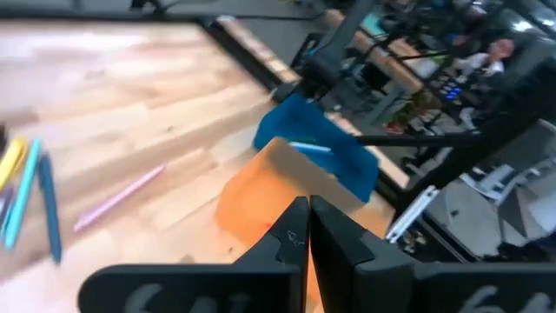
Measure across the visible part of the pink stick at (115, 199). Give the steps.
Real size ≈ 13.7 cm
Opposite edges: (74, 227), (163, 167)
Apparent size = √((163 − 74)² + (227 − 167)²) = 107 px
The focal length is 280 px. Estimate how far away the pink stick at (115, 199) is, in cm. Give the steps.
Distance = focal length × real size / apparent size = 280 × 13.7 / 107 = 35.9 cm
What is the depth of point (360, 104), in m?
2.766
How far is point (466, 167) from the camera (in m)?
0.549
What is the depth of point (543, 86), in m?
0.455
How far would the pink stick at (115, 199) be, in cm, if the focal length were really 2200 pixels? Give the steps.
Distance = focal length × real size / apparent size = 2200 × 13.7 / 107 = 281.7 cm
